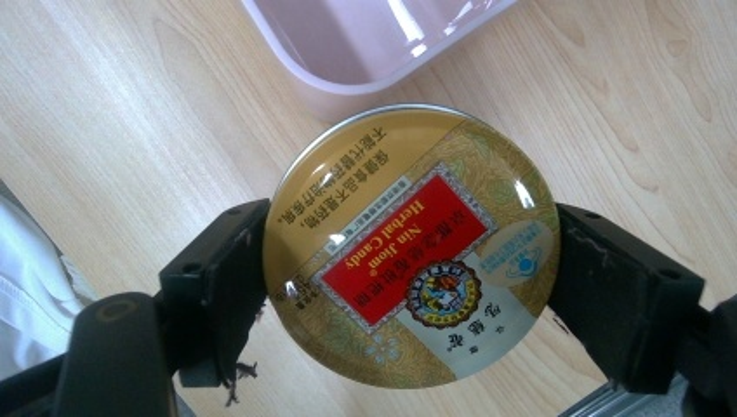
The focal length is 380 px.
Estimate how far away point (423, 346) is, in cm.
8.6
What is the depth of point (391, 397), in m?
0.264
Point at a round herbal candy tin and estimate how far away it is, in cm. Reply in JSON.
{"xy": [412, 245], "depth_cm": 8.1}
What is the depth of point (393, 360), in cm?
8.6
